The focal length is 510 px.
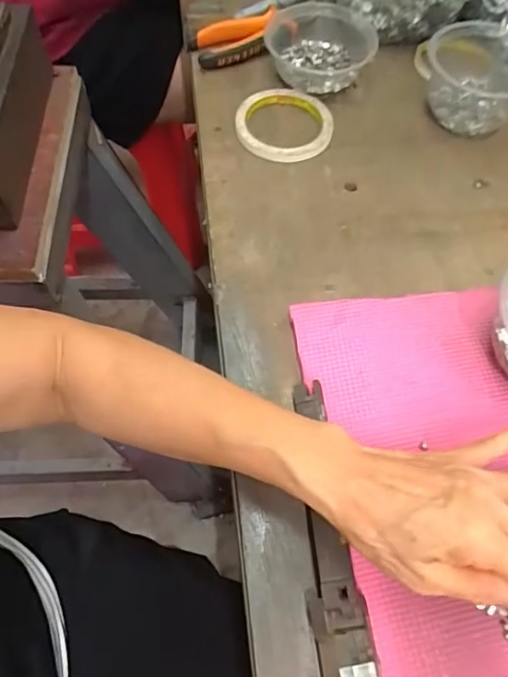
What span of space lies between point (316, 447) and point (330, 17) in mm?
498

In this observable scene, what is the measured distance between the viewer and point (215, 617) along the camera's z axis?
510 millimetres

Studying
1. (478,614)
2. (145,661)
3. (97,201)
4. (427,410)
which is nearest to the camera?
(478,614)

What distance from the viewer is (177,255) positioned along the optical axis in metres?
0.965

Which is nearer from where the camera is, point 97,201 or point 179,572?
point 179,572

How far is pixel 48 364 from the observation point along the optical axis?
1.033 ft

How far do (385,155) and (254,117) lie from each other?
138 mm

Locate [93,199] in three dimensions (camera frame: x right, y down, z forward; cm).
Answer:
(-24.3, -20.9, 78.3)

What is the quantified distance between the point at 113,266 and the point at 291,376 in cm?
100.0

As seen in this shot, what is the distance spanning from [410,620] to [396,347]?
18.7cm

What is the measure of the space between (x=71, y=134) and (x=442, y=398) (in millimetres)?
473

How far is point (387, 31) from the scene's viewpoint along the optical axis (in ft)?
1.877

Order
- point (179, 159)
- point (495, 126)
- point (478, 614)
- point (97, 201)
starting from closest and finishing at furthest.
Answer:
1. point (478, 614)
2. point (495, 126)
3. point (97, 201)
4. point (179, 159)

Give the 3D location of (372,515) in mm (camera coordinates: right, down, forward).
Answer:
(64, 96, 273)

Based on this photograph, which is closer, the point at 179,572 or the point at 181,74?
the point at 179,572

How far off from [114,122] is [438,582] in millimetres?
907

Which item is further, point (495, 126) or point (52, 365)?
point (495, 126)

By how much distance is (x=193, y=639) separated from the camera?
1.602ft

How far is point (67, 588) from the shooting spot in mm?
470

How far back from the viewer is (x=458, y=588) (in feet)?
0.882

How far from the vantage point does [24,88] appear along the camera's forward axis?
1.752 ft

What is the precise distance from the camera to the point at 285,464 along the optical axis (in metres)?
0.290

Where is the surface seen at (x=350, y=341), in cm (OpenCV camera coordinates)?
(7.5, 0.2, 39.7)
